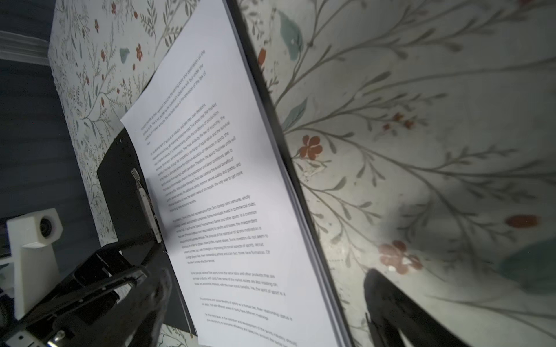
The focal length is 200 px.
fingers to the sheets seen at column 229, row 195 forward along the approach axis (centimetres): 8.8
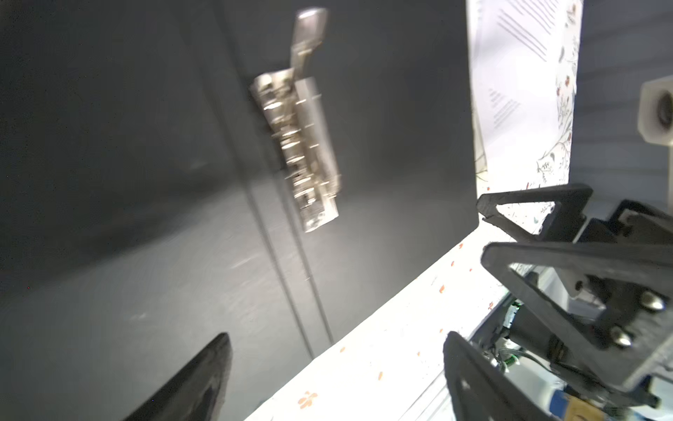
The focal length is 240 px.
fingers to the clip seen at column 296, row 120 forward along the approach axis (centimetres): 10.9
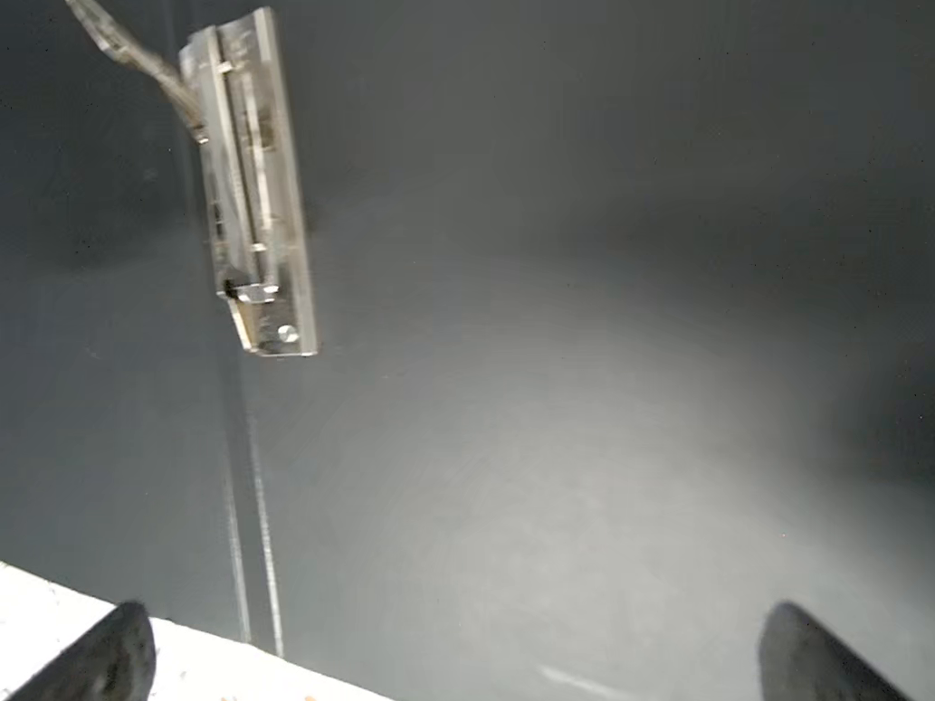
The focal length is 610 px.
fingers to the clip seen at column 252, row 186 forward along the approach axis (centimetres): 13.2
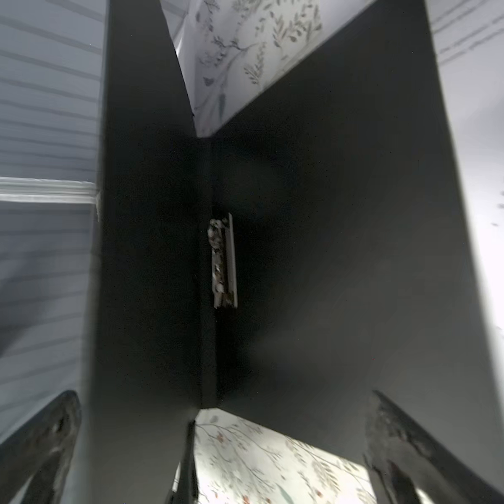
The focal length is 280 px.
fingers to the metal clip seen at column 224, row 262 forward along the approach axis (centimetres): 23.5
